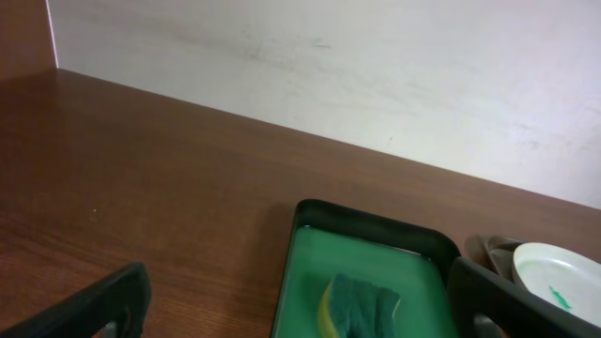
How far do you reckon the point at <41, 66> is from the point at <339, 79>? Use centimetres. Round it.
about 59 centimetres
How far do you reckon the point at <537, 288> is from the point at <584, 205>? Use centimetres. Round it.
about 43 centimetres
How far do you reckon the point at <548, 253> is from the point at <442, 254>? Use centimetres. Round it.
about 20 centimetres
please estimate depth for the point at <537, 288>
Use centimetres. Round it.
about 37 centimetres
